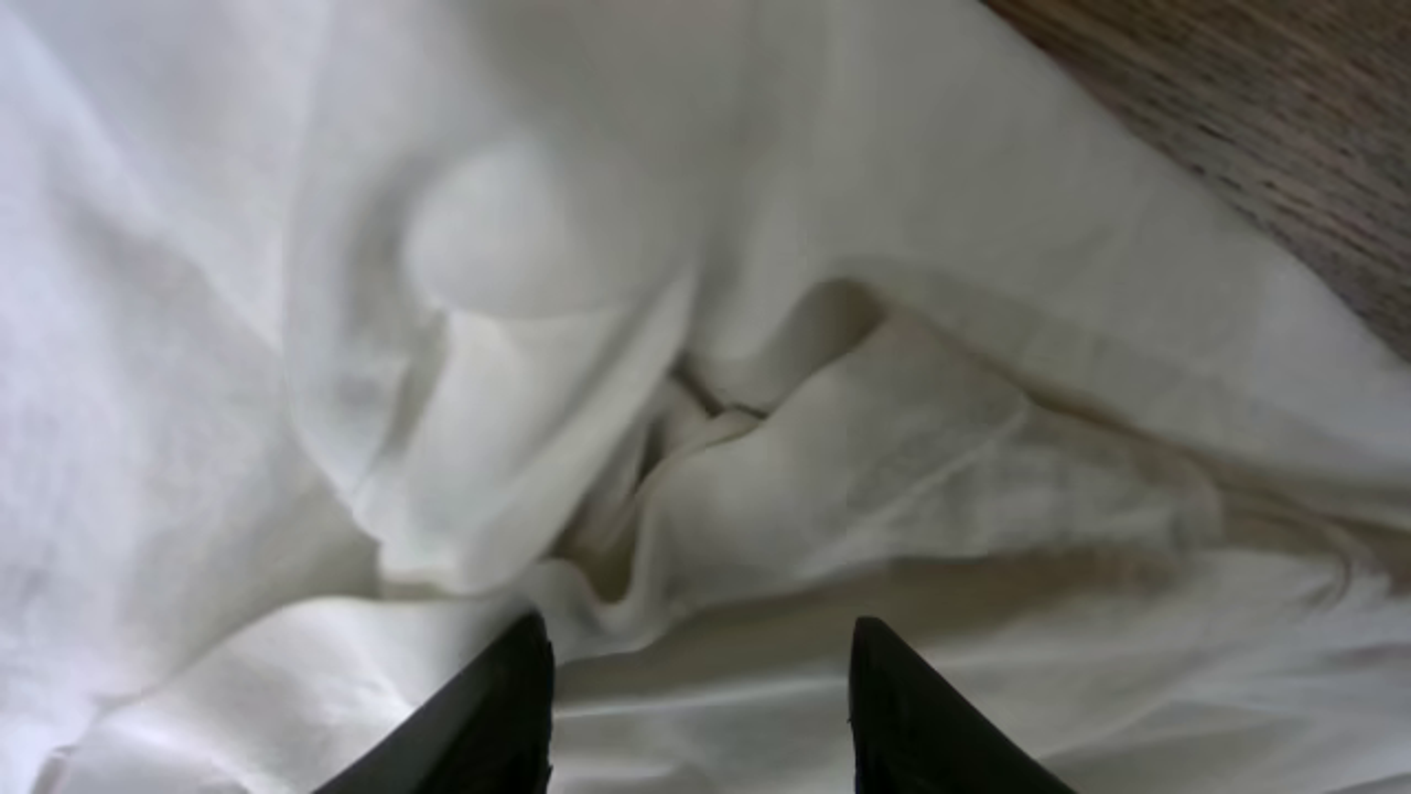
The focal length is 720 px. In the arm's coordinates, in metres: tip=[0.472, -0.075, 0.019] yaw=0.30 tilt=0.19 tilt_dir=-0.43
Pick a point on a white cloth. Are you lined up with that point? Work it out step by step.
White cloth: pixel (393, 221)
Spot straight below the gripper: (695, 615)
Gap right in the image ≈ -0.030 m
Gap up in the image ≈ 0.054 m
Image right, in the arm's axes = (cos(yaw), sin(yaw)) = (cos(0.30), sin(0.30)) = (0.955, 0.296)
Image up, in the arm's axes = (-sin(yaw), cos(yaw)) = (-0.296, 0.955)
Move = gap right × image right + gap up × image up = -0.030 × (0.955, 0.296) + 0.054 × (-0.296, 0.955) = (-0.045, 0.043) m
Target = tip + move = (0.472, -0.075) + (-0.045, 0.043) = (0.427, -0.032) m
Length of the move = √((-0.045)² + 0.043²) = 0.062 m
Lined up (within 0.02 m)? 0.062 ≥ 0.02, so no
